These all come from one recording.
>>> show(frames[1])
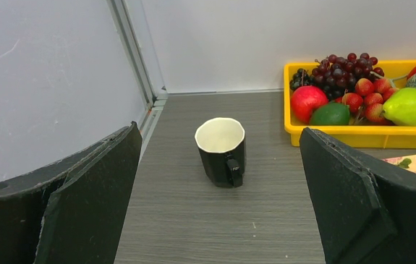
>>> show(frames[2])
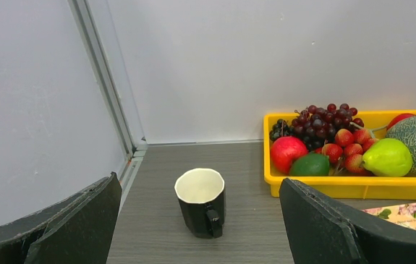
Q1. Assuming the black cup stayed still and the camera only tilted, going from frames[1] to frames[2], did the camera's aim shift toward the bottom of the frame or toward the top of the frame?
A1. toward the top of the frame

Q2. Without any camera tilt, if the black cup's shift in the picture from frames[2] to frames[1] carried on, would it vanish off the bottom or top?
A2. top

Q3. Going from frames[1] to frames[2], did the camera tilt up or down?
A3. up

